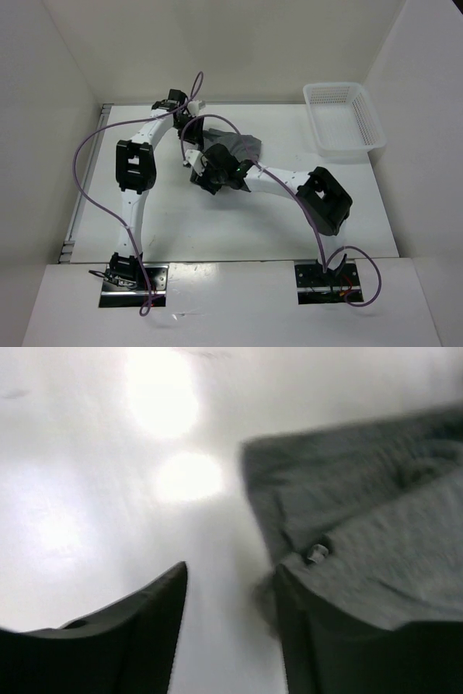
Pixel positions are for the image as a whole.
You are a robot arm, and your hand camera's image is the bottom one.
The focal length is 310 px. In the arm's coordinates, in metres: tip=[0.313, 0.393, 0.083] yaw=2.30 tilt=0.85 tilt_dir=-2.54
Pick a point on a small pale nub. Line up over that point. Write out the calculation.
Small pale nub: at (317, 553)
Going straight down, the gripper lands at: (221, 554)
Offset right in the image ≈ 0.062 m
Offset up in the image ≈ 0.002 m
Image right, in the arm's axes = (cos(yaw), sin(yaw)) = (cos(2.30), sin(2.30)) = (-0.666, 0.746)
Image up, in the arm's axes = (-sin(yaw), cos(yaw)) = (-0.746, -0.666)
Move = offset right × image right + offset up × image up = 0.062 × (-0.666, 0.746) + 0.002 × (-0.746, -0.666) = (-0.043, 0.045) m
New position = tip + move = (0.313, 0.393) + (-0.043, 0.045) = (0.270, 0.438) m
Length of the move = √((-0.043)² + 0.045²) = 0.062 m
Already lined up (within 0.02 m)? 0.062 ≥ 0.02, so no
